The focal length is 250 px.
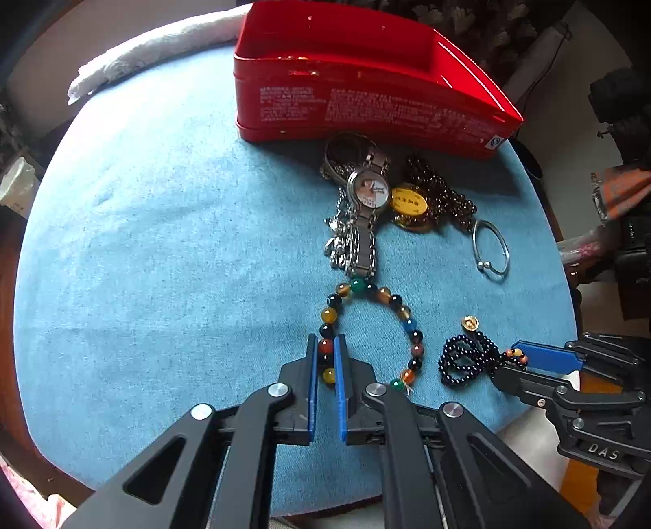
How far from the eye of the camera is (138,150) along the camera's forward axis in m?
0.140

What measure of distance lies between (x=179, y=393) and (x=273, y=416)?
72 millimetres

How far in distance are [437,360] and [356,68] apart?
0.589 ft

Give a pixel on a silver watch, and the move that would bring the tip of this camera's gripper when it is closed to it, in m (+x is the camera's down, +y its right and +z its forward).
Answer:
[367,193], offset (-0.085, 0.026, 0.013)

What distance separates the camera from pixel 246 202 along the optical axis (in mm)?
142

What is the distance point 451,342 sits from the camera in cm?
13.4

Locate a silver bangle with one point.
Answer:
(504,247)

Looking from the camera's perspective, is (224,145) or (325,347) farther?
(224,145)

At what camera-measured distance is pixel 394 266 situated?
0.145 metres

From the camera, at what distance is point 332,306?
0.425 ft

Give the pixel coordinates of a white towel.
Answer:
(154,44)

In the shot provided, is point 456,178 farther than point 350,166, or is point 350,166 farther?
point 456,178

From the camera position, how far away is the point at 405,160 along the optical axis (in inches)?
6.84

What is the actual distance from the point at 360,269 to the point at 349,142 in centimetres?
9.6

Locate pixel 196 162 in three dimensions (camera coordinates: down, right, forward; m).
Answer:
(-0.080, -0.090, 0.144)

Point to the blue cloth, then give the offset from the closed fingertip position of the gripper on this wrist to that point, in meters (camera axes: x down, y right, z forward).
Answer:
(163, 244), offset (-0.054, -0.097, -0.005)

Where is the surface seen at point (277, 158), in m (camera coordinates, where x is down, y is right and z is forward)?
(-0.080, -0.033, 0.154)

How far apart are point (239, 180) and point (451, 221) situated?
0.151 metres

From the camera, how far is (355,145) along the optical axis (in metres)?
0.161

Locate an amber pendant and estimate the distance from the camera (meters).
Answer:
(408, 203), 0.153 meters

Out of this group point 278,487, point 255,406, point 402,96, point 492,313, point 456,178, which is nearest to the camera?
point 255,406

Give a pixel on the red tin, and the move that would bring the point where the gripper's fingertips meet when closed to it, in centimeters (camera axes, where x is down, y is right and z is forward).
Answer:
[365, 105], offset (-14.9, 2.7, 0.5)

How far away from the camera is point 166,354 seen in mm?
109
